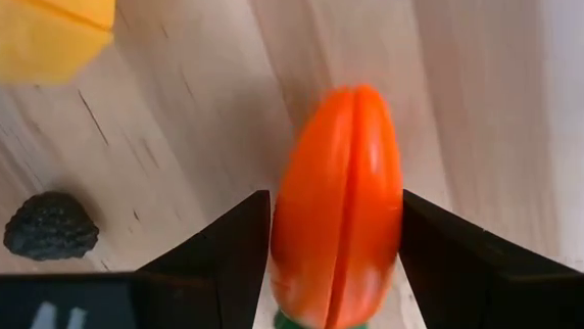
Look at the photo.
Q: The distance from the gripper fingertips to the orange plastic toy carrot is what (cm)?
A: 2.6
